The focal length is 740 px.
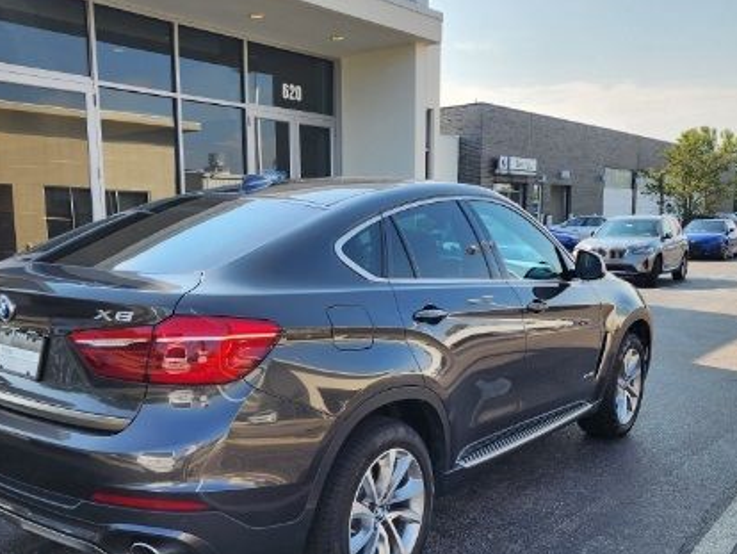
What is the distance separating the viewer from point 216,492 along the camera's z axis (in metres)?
2.41

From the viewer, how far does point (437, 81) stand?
13164 millimetres

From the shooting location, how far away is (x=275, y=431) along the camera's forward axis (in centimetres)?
253

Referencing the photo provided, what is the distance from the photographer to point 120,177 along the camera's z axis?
31.3ft

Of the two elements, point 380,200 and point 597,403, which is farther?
point 597,403

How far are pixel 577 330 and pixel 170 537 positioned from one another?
2909 millimetres

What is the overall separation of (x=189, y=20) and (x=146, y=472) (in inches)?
355

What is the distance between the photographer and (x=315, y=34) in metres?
11.0

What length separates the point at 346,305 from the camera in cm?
289

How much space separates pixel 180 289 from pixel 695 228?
28.9m

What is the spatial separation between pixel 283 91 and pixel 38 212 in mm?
4771

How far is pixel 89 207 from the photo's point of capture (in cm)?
912

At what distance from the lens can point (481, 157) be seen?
35950 millimetres

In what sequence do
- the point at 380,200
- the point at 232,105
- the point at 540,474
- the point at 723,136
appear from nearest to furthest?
the point at 380,200
the point at 540,474
the point at 232,105
the point at 723,136

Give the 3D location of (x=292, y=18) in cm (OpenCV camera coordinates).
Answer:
(-103, -344, 1012)

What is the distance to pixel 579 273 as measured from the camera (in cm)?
468

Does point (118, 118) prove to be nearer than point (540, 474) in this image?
No

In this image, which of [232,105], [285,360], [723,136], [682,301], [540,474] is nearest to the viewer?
[285,360]

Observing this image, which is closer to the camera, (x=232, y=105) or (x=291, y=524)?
(x=291, y=524)

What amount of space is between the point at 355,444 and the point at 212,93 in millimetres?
8871

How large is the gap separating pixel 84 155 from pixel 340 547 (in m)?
7.51

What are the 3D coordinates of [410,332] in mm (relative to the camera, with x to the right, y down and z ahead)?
(174, 234, 3130)

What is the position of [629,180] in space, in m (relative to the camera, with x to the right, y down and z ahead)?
(17.85, -6.53, 52.81)
